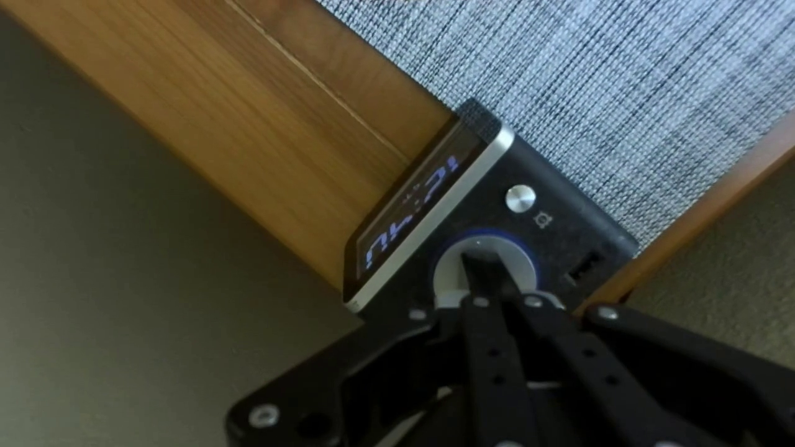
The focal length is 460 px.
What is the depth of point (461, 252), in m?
0.170
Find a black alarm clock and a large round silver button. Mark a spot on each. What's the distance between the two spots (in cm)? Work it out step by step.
Black alarm clock: pixel (481, 199), depth ≈ 16.7 cm
Large round silver button: pixel (520, 196), depth ≈ 16.5 cm
Difference in the image plane ≈ 1.4 cm
Depth difference = 16.7 - 16.5 = 0.2 cm
Straight-line distance = √(difference in the image plane² + depth difference²) = √(1.4² + 0.2²) = 1.4 cm
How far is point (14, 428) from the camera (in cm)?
31.5
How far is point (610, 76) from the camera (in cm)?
20.9
